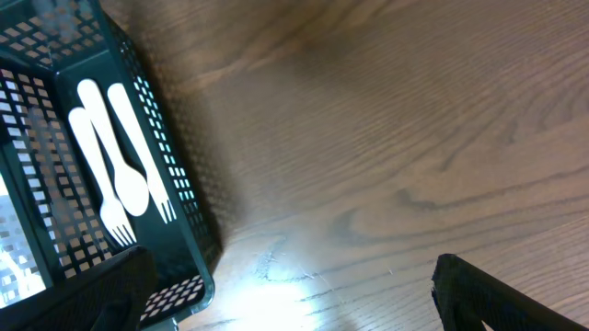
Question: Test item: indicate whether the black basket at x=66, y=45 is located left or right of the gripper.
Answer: Left, as far as I can tell.

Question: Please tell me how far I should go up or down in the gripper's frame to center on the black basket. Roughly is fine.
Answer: That's 56 millimetres up, gripper frame.

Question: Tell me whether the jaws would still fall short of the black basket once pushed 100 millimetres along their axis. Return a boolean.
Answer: true

